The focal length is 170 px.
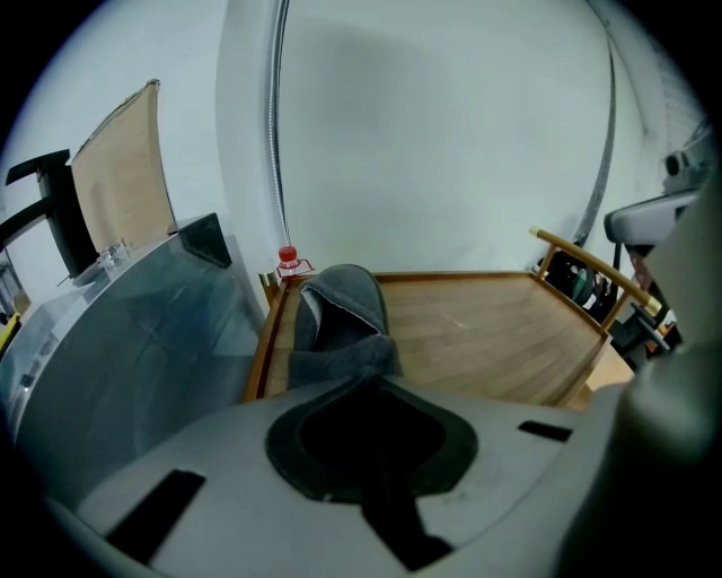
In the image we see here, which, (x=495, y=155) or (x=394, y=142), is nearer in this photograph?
(x=394, y=142)

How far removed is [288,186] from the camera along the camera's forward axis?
11.58 inches

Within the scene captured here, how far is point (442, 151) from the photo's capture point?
0.313 m

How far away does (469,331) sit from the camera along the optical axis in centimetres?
22.9

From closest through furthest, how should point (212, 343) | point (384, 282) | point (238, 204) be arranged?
1. point (212, 343)
2. point (238, 204)
3. point (384, 282)

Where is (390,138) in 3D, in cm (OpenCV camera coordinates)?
(5.0, -30.8, 28.3)

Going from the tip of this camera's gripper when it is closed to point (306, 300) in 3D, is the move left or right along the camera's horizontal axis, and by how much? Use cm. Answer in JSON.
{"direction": "left", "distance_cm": 6.1}

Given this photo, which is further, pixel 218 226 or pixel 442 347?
pixel 442 347

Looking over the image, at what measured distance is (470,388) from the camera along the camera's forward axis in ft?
0.532

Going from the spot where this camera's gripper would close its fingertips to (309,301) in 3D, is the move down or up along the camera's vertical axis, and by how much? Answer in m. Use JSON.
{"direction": "up", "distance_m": 0.041}

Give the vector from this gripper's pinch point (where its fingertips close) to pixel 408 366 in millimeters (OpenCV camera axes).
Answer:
(41, 39, 76)

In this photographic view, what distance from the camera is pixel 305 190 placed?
309mm

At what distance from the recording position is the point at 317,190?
1.034ft

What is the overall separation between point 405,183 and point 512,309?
1.151 feet

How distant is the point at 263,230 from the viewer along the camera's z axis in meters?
0.276

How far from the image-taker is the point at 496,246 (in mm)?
520

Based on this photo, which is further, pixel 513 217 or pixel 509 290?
pixel 513 217

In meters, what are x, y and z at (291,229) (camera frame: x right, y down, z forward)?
(-0.165, -0.127, 0.346)

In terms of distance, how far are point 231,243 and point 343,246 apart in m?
0.248

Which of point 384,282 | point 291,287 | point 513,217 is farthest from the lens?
point 513,217

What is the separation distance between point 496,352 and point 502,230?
19.66 inches

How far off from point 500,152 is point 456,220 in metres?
0.246

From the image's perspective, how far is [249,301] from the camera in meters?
0.220

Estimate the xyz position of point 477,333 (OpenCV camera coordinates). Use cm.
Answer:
(16.8, 7.0, 22.6)

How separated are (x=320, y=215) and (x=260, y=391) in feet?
1.098

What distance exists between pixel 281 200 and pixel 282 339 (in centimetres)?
27.1

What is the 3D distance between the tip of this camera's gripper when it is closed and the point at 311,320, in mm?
72
